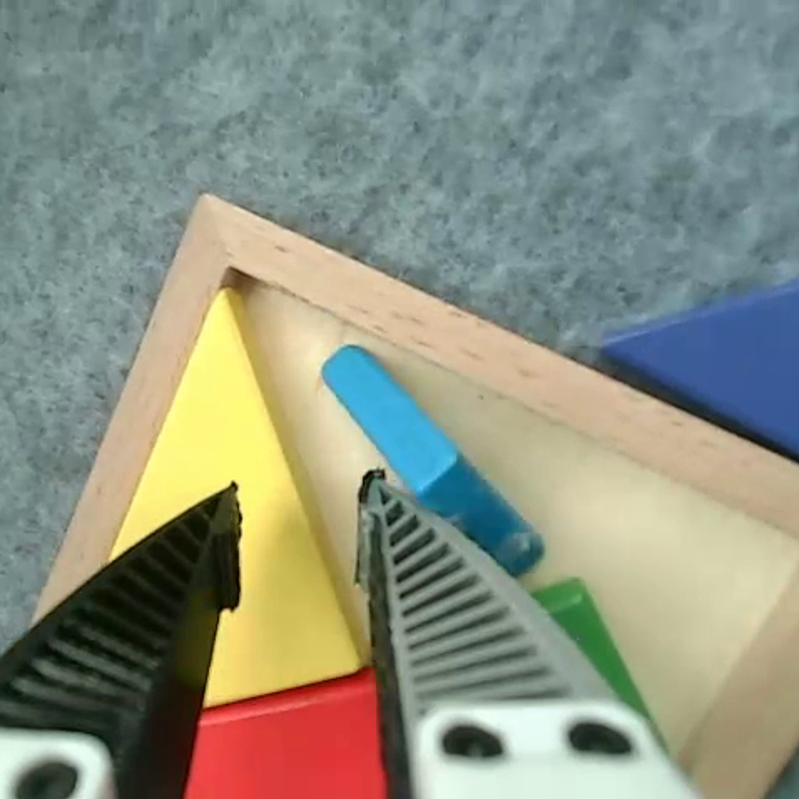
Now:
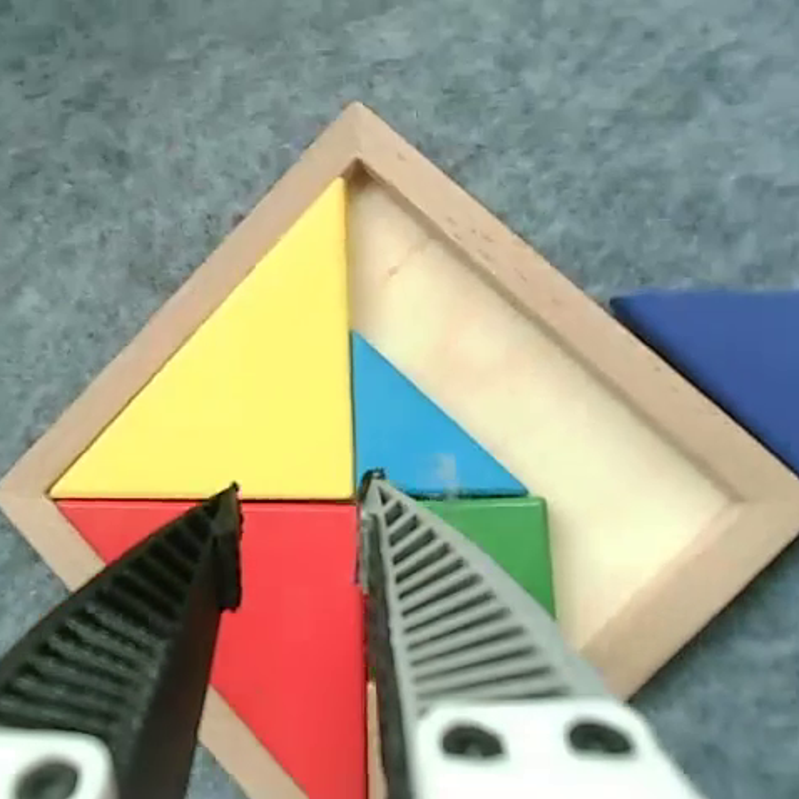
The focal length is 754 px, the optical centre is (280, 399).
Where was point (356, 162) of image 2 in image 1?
[231, 270]
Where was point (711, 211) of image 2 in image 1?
[692, 186]
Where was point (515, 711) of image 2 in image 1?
on the gripper
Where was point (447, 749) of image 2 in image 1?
on the gripper
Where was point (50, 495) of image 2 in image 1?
hidden
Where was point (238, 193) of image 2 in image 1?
[114, 337]
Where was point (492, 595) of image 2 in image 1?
on the gripper
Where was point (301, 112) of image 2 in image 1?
[151, 217]
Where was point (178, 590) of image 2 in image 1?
on the gripper
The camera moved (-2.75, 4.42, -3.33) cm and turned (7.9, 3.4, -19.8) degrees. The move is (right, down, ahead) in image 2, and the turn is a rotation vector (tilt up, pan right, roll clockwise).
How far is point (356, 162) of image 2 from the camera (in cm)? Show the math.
Same point in image 1: (231, 270)
Lens distortion: small
Corrected for the turn = (231, 270) rotated by (-7.9, -3.4, 19.8) degrees = (216, 356)
Disparity in y = 356 - 162 = 194 px
Pixels from centre = 356 - 399 = -43 px
Depth = (focal length * move down - pixels from centre * move ahead) / disparity = (754 * 4.42 - (-43) * (-3.33)) / 194 = (3332.68 - 143.19) / 194 = 3189.49 / 194 = 16.4 cm
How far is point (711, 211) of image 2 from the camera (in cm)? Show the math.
Same point in image 1: (692, 186)
Lens distortion: small
Corrected for the turn = (692, 186) rotated by (-7.9, -3.4, 19.8) degrees = (658, 433)
Disparity in y = 433 - 211 = 222 px
Pixels from centre = 433 - 399 = 34 px
Depth = (focal length * move down - pixels from centre * move ahead) / disparity = (754 * 4.42 - 34 * (-3.33)) / 222 = (3332.68 - (-113.22)) / 222 = 3445.9 / 222 = 15.5 cm
